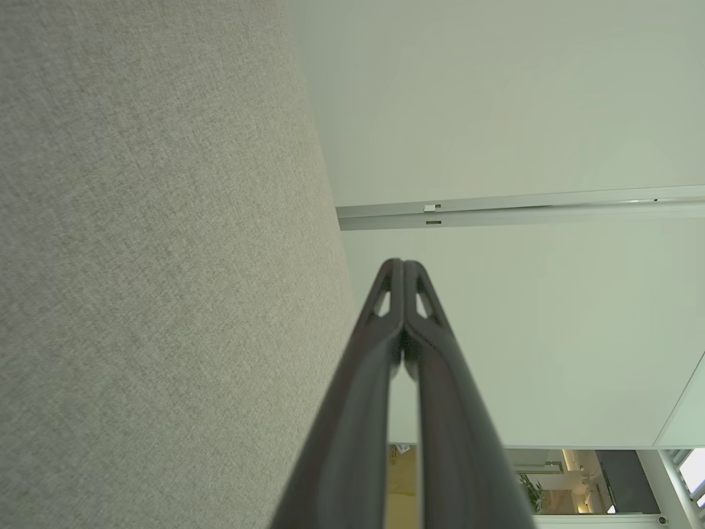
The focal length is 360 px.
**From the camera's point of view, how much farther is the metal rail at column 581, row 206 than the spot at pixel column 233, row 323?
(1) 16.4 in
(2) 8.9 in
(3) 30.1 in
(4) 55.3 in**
1

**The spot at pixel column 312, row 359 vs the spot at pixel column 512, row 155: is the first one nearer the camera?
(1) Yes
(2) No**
1

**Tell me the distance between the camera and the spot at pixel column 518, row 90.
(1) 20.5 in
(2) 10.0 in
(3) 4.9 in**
1

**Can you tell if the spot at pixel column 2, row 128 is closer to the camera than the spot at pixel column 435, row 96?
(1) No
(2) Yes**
2

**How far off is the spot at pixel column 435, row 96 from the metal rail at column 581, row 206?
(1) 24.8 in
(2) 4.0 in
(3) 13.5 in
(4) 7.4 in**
3

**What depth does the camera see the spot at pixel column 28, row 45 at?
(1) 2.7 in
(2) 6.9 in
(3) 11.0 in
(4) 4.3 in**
4

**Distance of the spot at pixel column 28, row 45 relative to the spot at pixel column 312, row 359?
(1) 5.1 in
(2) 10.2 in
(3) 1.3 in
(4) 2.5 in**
2

